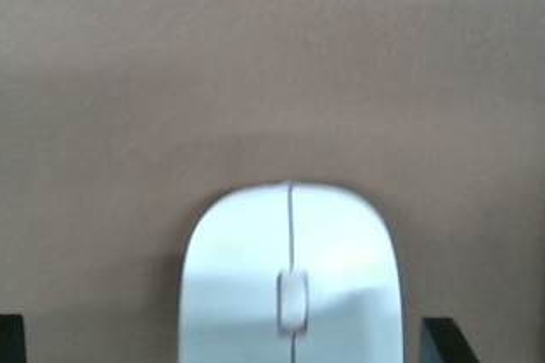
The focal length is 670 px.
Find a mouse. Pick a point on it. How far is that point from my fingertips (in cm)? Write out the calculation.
Where the fingertips would meet: pixel (222, 357), depth ≈ 16.4 cm
Mouse: pixel (288, 291), depth ≈ 16.4 cm
Forward = object depth - fingertip depth = 16.4 - 16.4 = 0.0 cm
Right of the fingertips ≈ 1.6 cm
Down from the fingertips ≈ -1.6 cm
Distance = √(forward² + right² + down²) = √(0.0² + 1.6² + (-1.6)²) = 2.3 cm
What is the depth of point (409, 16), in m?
0.176
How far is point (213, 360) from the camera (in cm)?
16.4
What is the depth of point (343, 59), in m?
0.177
